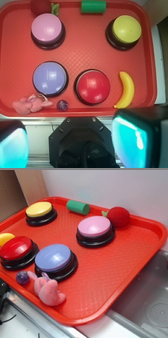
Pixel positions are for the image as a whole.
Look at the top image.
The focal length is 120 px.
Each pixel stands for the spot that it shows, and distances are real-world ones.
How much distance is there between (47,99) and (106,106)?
144mm

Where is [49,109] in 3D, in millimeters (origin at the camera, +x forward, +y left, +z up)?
(268, 82, -62)

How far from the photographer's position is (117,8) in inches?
12.58

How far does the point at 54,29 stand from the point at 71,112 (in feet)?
0.640

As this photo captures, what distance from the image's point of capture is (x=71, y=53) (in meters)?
0.292

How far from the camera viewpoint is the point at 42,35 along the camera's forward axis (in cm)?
25.3

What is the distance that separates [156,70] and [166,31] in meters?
0.109

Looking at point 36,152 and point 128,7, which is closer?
point 36,152

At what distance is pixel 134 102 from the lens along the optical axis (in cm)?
30.3

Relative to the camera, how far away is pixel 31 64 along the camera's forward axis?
27.8cm

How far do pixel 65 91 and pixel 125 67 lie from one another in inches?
6.52

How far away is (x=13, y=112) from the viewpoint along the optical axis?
0.832 feet

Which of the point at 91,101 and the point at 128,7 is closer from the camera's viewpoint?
the point at 91,101

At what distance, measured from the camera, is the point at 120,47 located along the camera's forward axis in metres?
0.298

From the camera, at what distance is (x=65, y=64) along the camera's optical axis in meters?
0.288

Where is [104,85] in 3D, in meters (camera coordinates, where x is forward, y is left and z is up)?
(0.261, -0.045, -0.003)
